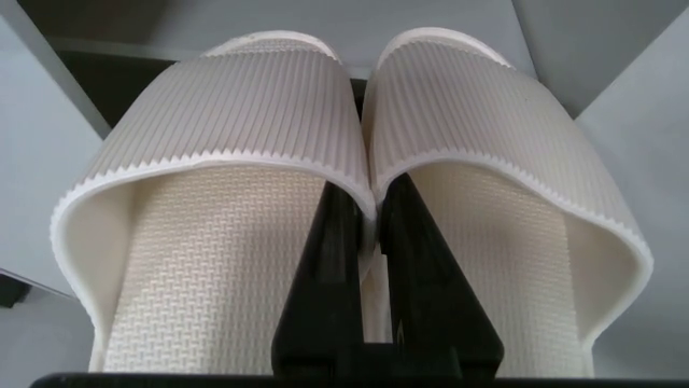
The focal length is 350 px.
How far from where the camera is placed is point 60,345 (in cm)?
68.1

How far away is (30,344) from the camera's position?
0.680m
